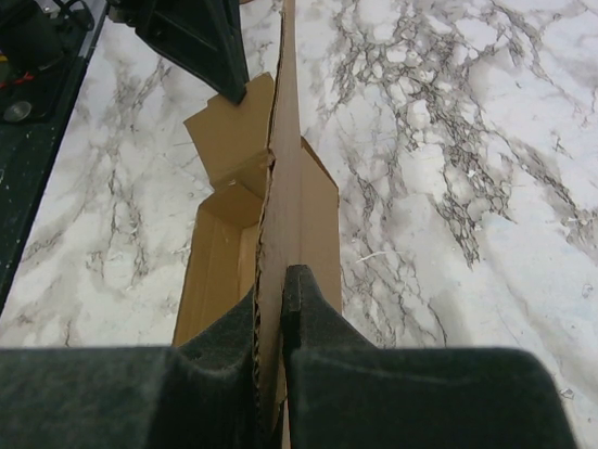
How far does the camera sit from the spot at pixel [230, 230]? 350 millimetres
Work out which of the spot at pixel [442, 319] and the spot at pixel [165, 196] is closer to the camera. The spot at pixel [442, 319]
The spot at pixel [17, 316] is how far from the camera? 344 millimetres
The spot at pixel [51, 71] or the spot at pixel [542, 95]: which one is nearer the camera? The spot at pixel [542, 95]
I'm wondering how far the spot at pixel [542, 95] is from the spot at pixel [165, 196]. 374 millimetres
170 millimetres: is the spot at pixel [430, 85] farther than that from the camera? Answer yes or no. Yes
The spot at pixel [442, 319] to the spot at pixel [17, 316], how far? 331 millimetres
